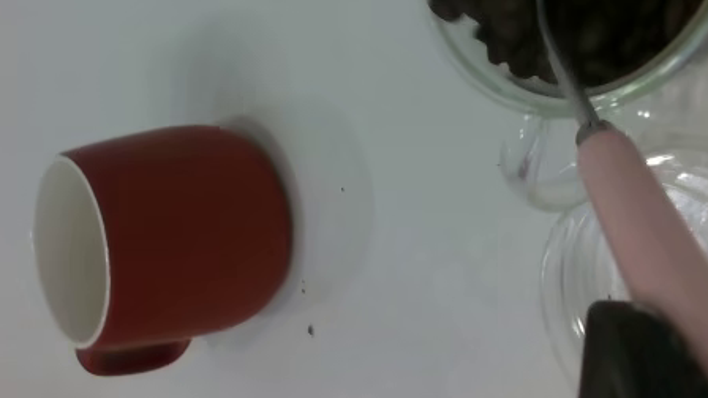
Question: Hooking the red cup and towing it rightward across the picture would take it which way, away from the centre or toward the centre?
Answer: toward the centre

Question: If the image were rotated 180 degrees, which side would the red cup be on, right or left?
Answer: right

